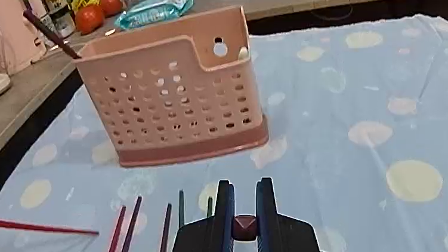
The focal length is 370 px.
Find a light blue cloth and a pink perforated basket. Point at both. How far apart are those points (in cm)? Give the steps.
Light blue cloth: pixel (417, 172), depth ≈ 32.1 cm
Pink perforated basket: pixel (172, 91), depth ≈ 37.8 cm
Offset across the image ≈ 25.1 cm
Depth offset = 37.8 - 32.1 = 5.7 cm
Total distance = sqrt(offset across the image^2 + depth offset^2) = sqrt(25.1^2 + 5.7^2) = 25.7 cm
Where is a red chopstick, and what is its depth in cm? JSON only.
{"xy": [50, 229], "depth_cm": 36.3}
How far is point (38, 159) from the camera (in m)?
0.49
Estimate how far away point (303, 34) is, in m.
0.64
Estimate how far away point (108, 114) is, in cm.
40.2
